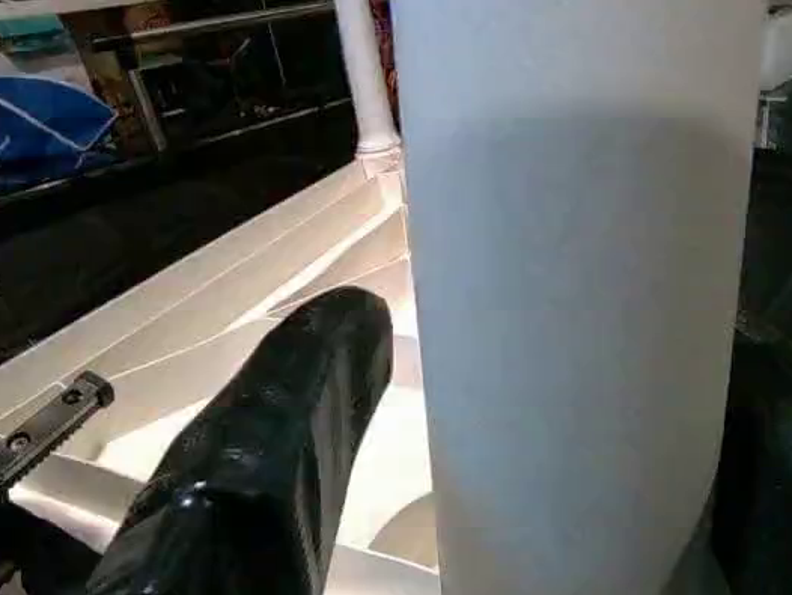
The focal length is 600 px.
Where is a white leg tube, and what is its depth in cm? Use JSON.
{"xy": [577, 39], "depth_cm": 4.9}
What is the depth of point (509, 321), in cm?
5.9
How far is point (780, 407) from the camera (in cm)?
6.6
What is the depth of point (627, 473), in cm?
6.4
